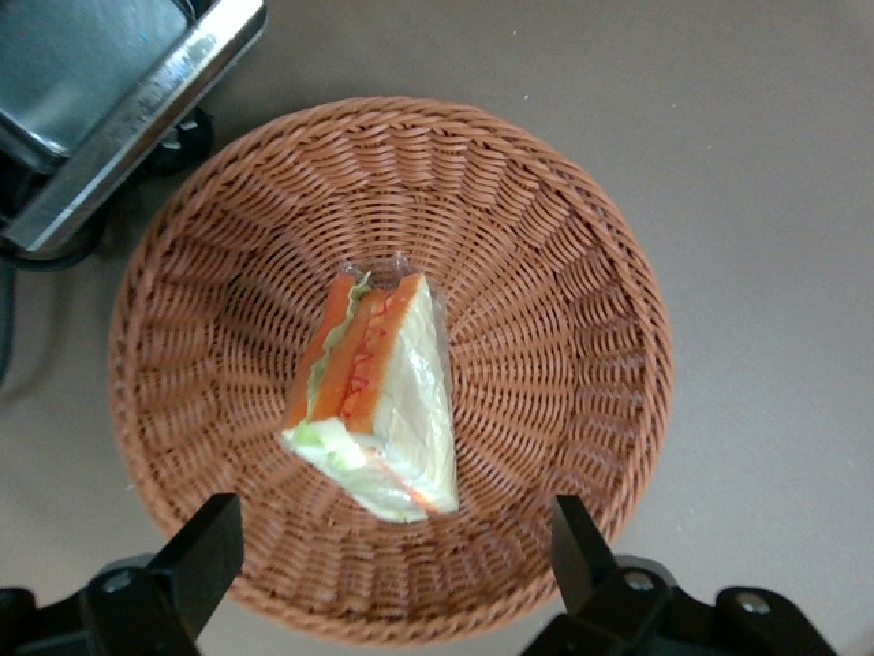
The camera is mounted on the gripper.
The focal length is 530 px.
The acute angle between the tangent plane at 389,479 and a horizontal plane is 51°.
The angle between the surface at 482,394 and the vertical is 88°.
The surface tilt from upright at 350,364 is 24°.
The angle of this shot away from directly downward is 8°.
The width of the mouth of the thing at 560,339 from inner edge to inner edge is 10.7 inches.
